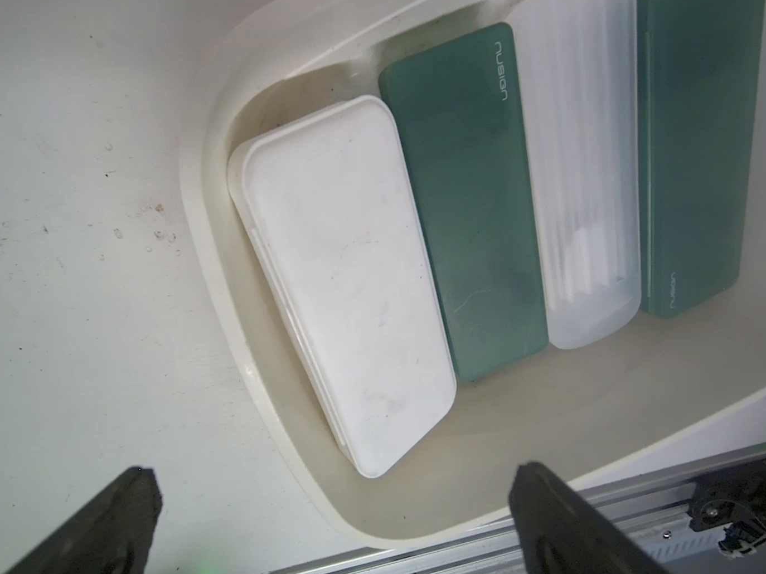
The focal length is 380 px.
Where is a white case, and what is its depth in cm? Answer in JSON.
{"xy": [319, 183], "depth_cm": 18.1}
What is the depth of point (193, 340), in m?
0.24
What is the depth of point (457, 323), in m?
0.23
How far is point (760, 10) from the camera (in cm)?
20.8
